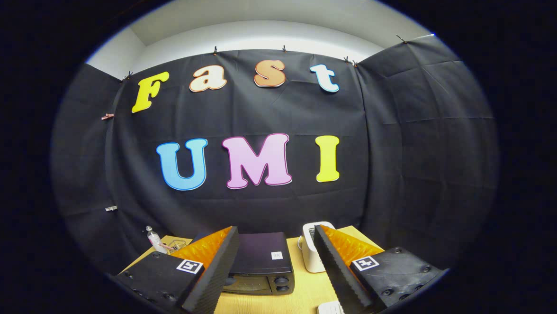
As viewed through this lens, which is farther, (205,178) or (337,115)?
(337,115)

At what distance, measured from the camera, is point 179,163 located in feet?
2.369

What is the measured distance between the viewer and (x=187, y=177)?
72.9 cm

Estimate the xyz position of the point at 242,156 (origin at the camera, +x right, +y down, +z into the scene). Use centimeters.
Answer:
(-18.8, -0.5, 79.3)

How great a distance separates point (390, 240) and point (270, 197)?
3.228 feet

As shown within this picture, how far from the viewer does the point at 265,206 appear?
0.798 m

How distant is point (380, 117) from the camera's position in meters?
0.912

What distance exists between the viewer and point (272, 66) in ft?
2.867

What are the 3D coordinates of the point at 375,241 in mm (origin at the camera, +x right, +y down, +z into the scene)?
(761, 728, 841)

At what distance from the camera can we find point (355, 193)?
3.051ft

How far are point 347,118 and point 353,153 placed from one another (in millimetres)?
276

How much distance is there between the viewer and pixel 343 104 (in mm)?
951

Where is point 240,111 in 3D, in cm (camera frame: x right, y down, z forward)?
(-20.8, -28.9, 80.8)

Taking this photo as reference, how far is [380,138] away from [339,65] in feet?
2.440

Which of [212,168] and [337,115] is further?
[337,115]

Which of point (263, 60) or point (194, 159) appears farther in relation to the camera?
point (263, 60)

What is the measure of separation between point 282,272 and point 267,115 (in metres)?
0.816

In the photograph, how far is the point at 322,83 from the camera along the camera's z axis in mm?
927

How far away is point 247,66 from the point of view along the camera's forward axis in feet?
2.720

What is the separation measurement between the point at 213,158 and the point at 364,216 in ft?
3.711

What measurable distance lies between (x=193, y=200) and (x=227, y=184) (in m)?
0.226
